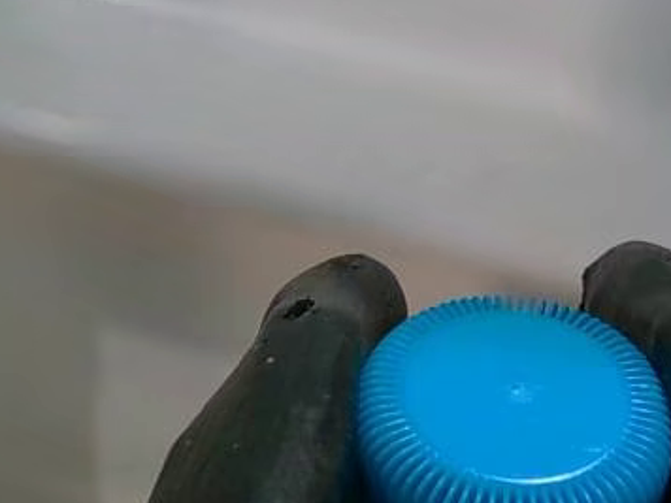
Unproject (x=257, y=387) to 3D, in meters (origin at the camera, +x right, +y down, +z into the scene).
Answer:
(-0.007, 0.012, 0.069)

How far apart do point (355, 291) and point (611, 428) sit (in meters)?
0.031

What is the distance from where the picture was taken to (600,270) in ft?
0.312

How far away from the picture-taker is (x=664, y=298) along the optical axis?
77 millimetres

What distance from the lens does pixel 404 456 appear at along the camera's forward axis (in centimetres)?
6.6

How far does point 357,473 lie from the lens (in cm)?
6.8

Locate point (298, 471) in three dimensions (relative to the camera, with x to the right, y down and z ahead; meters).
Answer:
(-0.003, 0.017, 0.061)

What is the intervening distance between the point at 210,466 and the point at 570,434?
3.0cm

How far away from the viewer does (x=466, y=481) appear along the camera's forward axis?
6.3cm

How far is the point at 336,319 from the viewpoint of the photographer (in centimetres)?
7.7

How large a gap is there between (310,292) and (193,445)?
2.2cm

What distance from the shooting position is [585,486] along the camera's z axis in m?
0.062

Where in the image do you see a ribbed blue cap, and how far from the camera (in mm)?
[515, 458], 64 mm

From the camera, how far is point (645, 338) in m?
0.076
